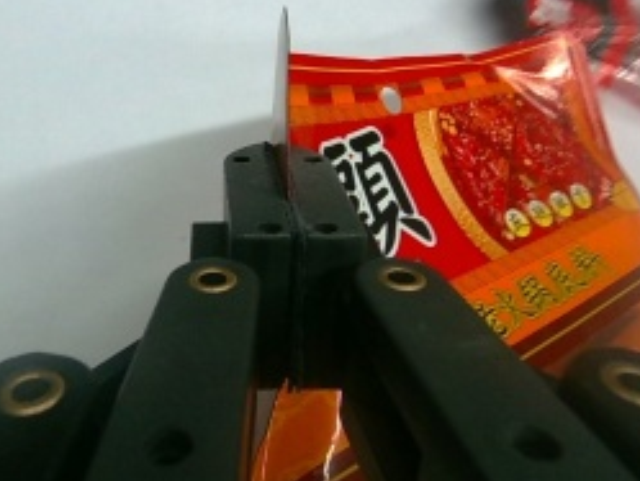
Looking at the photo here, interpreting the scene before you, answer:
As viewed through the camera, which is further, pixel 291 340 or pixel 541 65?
pixel 541 65

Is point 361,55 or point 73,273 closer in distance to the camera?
point 73,273

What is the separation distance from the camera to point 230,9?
20.4cm

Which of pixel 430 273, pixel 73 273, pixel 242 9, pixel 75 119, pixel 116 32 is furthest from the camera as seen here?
pixel 242 9

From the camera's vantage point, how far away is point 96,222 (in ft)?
0.464

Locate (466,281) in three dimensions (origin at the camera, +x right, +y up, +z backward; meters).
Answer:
(0.033, -0.009, -0.136)

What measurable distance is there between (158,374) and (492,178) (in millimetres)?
124

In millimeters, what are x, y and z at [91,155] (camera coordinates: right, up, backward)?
(-65, 24, -151)

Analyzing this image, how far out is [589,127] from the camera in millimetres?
195

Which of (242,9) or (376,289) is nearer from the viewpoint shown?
(376,289)

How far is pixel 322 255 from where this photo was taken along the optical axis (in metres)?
0.086

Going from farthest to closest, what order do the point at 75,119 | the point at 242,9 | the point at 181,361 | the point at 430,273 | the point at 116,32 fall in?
the point at 242,9, the point at 116,32, the point at 75,119, the point at 430,273, the point at 181,361

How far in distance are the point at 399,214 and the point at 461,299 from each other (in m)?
0.060

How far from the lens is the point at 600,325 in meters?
0.150

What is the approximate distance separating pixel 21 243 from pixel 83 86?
0.058 metres

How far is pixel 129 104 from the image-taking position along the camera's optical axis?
165 millimetres

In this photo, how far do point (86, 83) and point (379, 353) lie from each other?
0.444ft

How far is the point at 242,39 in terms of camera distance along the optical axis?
199mm

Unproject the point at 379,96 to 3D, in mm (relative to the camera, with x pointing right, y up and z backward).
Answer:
(15, 39, -153)

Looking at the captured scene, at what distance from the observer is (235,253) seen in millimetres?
86

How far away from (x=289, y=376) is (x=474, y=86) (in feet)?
0.397

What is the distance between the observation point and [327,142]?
136mm
